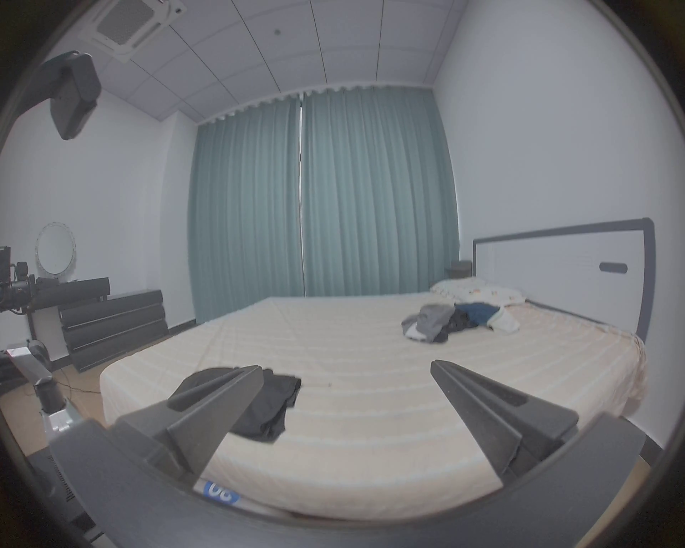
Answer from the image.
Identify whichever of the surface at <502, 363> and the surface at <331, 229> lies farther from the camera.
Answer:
I think the surface at <331, 229>.
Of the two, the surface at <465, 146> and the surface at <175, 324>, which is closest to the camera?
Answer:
The surface at <465, 146>.
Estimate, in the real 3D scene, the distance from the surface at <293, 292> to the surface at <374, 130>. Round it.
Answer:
~2.0 meters
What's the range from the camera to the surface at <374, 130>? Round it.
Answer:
The camera is 1.7 meters from the surface at <374, 130>.
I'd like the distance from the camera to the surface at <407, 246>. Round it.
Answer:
Roughly 1.8 meters.
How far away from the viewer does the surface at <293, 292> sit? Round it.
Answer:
2.0 meters, roughly.
